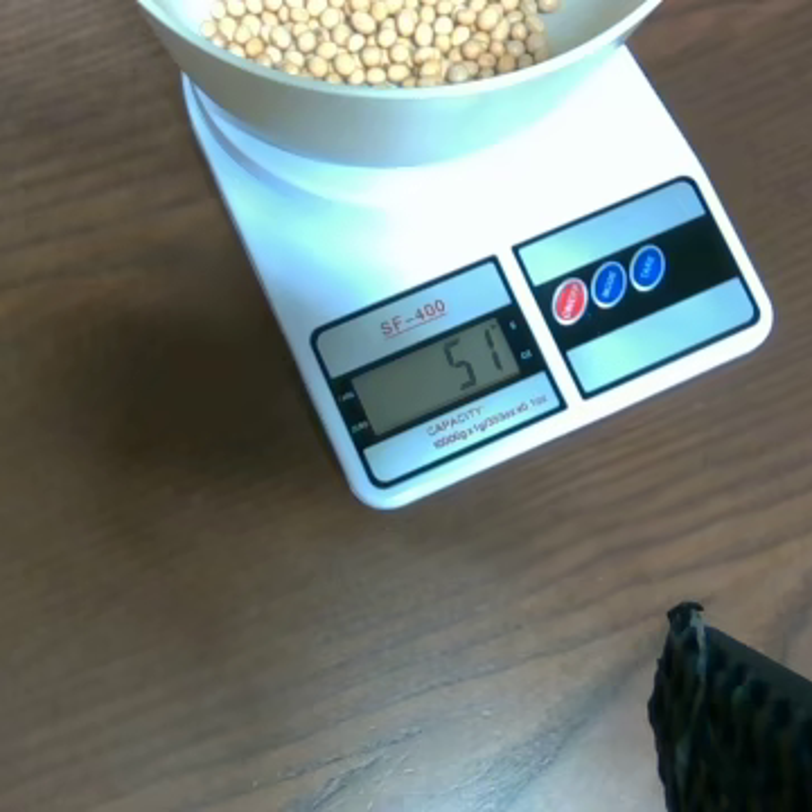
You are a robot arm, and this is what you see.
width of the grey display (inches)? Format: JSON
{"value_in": 0.7}
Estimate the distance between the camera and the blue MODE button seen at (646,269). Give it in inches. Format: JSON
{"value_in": 9.4}
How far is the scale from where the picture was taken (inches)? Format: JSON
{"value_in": 9.4}
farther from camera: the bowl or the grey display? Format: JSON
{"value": "grey display"}
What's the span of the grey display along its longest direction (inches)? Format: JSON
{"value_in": 2.0}
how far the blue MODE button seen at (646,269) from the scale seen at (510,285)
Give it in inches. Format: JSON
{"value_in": 1.8}
